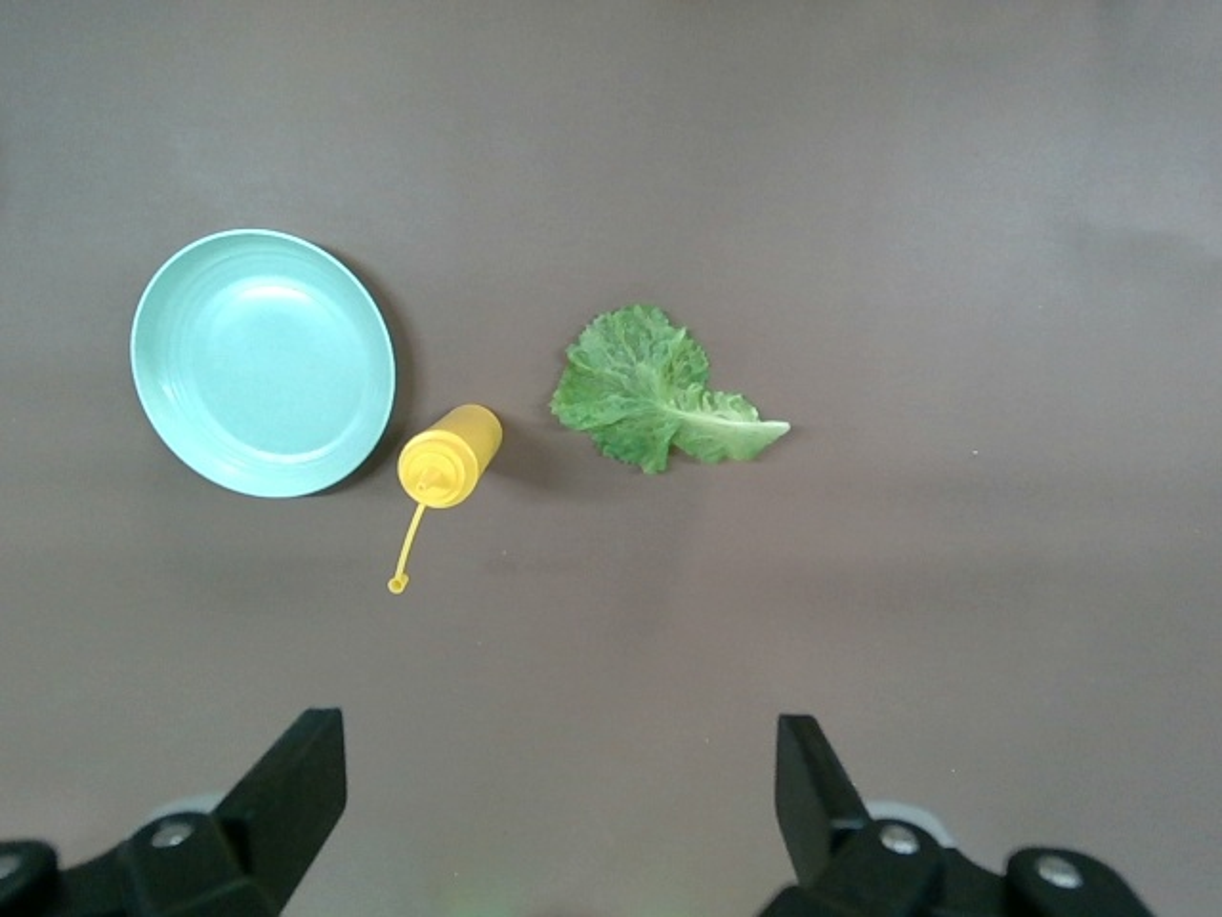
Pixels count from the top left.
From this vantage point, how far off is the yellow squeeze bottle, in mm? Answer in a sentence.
It's roughly 431 mm from the lens.

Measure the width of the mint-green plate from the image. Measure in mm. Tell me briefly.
Somewhere near 197 mm.

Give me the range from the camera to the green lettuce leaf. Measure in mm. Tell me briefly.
Approximately 551 mm.

